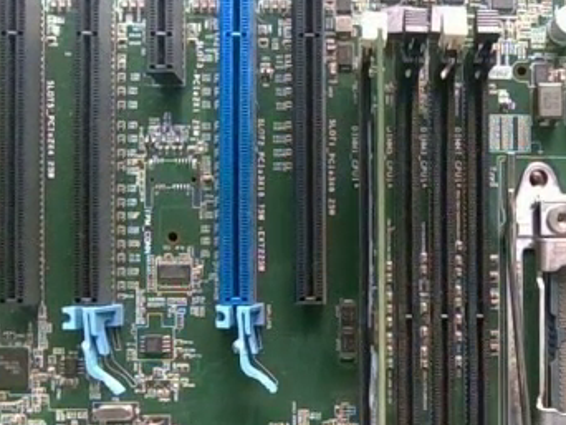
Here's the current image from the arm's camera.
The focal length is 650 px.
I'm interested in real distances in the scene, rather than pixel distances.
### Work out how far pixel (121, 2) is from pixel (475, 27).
10.3 centimetres

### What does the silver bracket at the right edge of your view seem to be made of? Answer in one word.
Metal

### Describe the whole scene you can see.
You are looking down at a green computer circuit board. Several long black slots and one blue slot run up and down it, with light blue latches at the lower ends of two of them. On the right are a group of narrow memory slots, one holding a thin green module, and part of a silver metal frame.

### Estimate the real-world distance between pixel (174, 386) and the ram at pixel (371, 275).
6.6 centimetres

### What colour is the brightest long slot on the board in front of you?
Bright blue

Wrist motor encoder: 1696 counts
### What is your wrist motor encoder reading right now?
The wrist motor encoder reads 1696 counts.

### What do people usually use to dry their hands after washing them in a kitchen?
A towel

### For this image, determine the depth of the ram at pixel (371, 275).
18.7 centimetres

